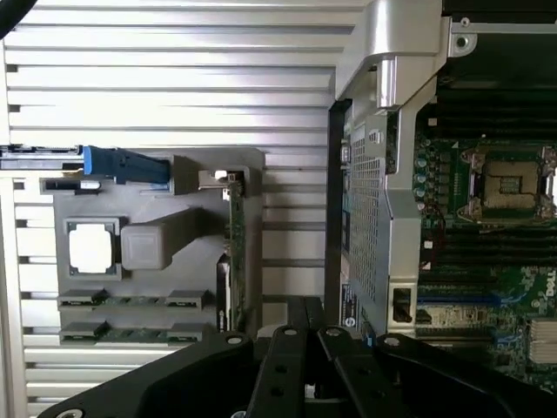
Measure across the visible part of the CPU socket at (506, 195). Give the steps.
Actual size ≈ 7.6 cm
Endpoints: (506, 146), (506, 224)
Apparent size = 224 − 146 = 78 px
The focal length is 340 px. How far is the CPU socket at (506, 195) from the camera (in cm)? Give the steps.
Depth = focal length × actual size ÷ apparent size = 340 × 7.6 ÷ 78 = 33.1 cm
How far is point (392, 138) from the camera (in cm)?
20.2
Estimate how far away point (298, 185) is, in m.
0.36
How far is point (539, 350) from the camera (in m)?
0.34
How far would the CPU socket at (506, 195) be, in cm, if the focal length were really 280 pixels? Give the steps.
Depth = focal length × actual size ÷ apparent size = 280 × 7.6 ÷ 78 = 27.3 cm
